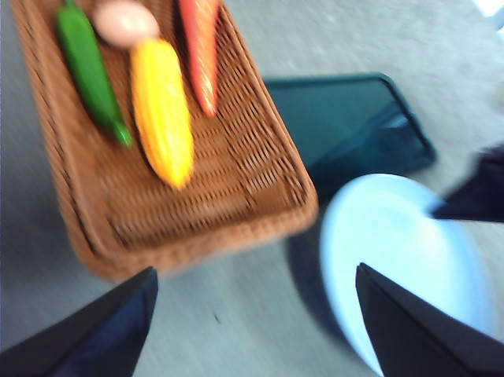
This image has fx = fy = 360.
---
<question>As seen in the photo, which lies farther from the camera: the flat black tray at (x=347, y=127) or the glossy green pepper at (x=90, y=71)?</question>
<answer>the flat black tray</answer>
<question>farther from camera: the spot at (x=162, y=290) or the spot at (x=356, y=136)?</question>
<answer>the spot at (x=356, y=136)</answer>
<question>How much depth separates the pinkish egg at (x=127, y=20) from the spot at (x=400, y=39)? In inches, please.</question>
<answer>12 inches</answer>
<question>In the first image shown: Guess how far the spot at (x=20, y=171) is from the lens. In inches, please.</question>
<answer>11 inches</answer>
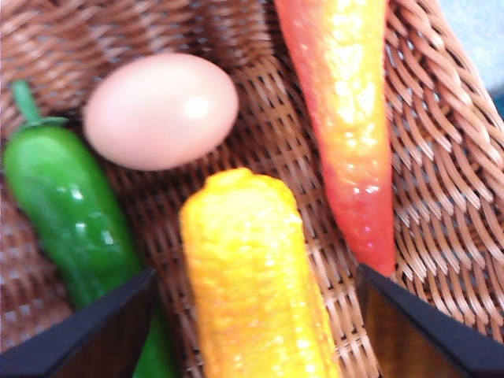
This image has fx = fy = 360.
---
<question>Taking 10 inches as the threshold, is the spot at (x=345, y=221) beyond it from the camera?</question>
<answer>nope</answer>
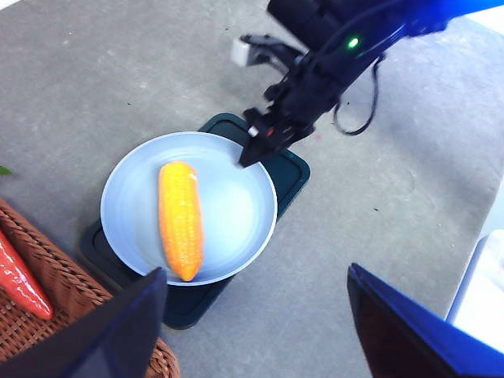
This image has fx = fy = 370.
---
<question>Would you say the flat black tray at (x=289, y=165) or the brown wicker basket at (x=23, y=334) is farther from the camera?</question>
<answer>the flat black tray</answer>
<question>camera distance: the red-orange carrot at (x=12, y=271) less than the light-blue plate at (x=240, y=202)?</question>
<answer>yep</answer>
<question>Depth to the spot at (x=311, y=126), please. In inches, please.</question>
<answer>16 inches</answer>
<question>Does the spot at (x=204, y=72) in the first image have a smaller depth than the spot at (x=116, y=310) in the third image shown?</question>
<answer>nope</answer>
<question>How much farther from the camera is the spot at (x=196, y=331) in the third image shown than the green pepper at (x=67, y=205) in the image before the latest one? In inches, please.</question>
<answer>10 inches</answer>
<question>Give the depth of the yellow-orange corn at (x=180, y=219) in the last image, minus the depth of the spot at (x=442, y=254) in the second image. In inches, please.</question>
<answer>11 inches</answer>
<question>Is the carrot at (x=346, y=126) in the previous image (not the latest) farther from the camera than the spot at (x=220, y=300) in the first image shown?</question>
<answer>nope</answer>
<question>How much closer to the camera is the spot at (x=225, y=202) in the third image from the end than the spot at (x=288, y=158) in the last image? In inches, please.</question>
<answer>7 inches</answer>
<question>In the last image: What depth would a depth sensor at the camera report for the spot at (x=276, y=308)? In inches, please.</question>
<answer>16 inches</answer>
